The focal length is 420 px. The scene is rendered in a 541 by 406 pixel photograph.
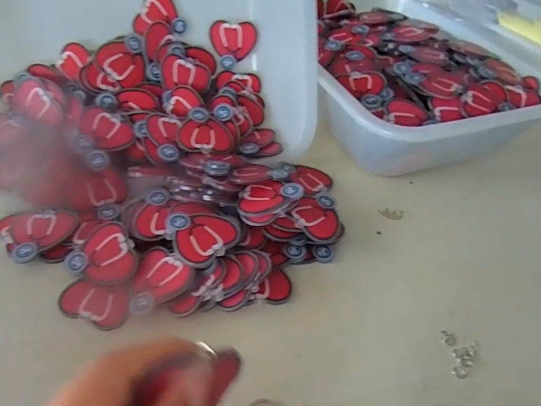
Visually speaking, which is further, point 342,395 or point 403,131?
point 403,131

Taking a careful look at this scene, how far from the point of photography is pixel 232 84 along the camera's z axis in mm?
448

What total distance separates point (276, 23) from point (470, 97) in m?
0.201

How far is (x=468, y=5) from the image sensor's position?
60.8 cm

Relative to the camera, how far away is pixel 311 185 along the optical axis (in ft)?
1.317

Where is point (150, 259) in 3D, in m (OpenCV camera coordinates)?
(-0.093, 0.043, 0.316)

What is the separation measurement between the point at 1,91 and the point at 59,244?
0.169m

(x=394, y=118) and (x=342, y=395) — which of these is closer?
(x=342, y=395)

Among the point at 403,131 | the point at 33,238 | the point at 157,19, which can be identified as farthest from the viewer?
the point at 157,19

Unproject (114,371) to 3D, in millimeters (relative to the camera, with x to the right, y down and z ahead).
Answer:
(-52, 56, 137)

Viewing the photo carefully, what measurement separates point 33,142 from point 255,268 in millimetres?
231

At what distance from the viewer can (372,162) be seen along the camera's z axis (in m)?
0.438

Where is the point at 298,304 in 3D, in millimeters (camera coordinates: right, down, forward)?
(21, 76, 315)

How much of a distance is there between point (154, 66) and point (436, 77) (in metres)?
0.285

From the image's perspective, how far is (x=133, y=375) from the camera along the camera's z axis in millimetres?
140

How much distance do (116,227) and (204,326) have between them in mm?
107

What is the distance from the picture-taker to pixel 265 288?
1.054 ft

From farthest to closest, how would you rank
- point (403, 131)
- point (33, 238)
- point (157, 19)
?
point (157, 19)
point (403, 131)
point (33, 238)

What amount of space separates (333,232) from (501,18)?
15.68 inches

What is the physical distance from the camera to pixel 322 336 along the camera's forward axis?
298 millimetres

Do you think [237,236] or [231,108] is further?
[231,108]

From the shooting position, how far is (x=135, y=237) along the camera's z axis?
32.3cm

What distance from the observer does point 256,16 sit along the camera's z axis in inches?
17.10
